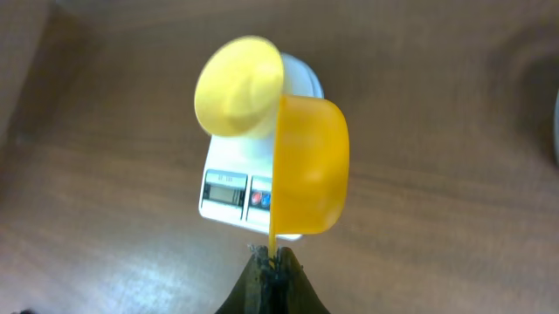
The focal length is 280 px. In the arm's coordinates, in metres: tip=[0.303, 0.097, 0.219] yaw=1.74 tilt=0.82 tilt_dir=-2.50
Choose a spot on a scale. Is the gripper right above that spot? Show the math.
Scale: pixel (236, 192)
Going straight down, the gripper lands at: (374, 245)
Gap right in the image: about -0.161 m
Gap up in the image: about 0.062 m
Image right, in the arm's axes = (cos(yaw), sin(yaw)) = (cos(1.74), sin(1.74)) = (-0.168, 0.986)
Image up, in the arm's axes = (-sin(yaw), cos(yaw)) = (-0.986, -0.168)
Move = gap right * image right + gap up * image up = -0.161 * (-0.168, 0.986) + 0.062 * (-0.986, -0.168) = (-0.034, -0.169) m
Goal = tip + move = (0.303, 0.097) + (-0.034, -0.169) = (0.269, -0.072) m
Length of the move = sqrt((-0.034)^2 + (-0.169)^2) = 0.172 m
Lined up (within 0.02 m)? 0.172 >= 0.02, so no
